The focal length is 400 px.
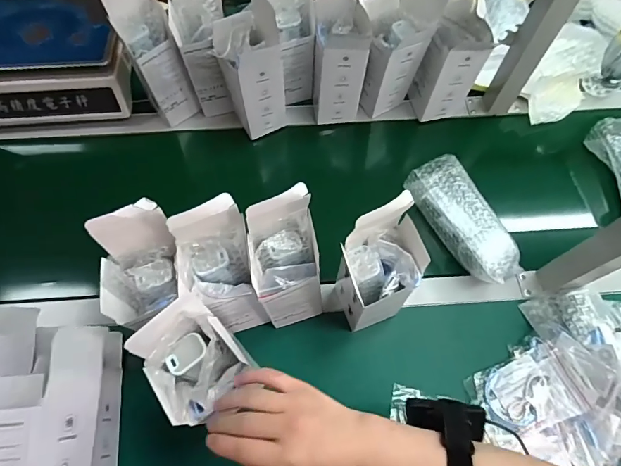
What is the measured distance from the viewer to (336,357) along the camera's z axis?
1.846ft

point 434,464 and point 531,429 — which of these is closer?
point 434,464

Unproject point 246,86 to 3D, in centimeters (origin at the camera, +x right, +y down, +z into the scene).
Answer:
(-9.7, -22.3, 59.4)

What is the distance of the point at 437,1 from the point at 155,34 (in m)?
0.414

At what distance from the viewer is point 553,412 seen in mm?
507

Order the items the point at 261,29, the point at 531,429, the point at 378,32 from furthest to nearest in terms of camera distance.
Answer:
1. the point at 378,32
2. the point at 261,29
3. the point at 531,429

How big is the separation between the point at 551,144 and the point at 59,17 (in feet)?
3.347

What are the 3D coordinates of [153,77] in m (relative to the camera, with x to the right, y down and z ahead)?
(-0.246, -0.243, 0.609)

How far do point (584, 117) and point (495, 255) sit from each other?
48.9 centimetres

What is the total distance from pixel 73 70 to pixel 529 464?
80.3cm

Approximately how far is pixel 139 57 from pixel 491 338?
0.661 metres

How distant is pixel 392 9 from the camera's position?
589 millimetres

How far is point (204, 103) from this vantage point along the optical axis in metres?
0.705

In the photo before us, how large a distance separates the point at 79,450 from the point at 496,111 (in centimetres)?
79.1

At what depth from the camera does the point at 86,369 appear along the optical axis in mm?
431

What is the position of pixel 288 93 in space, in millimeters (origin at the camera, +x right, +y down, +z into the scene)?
(-40, -250, 700)

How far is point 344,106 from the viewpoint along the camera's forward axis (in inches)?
27.03

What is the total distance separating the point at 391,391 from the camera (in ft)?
1.779

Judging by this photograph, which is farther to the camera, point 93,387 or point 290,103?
point 290,103

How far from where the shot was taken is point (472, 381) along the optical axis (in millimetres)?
545

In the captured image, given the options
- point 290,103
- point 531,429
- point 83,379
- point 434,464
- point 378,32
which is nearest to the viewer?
point 434,464

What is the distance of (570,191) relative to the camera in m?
0.747

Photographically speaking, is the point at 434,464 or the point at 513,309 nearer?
the point at 434,464
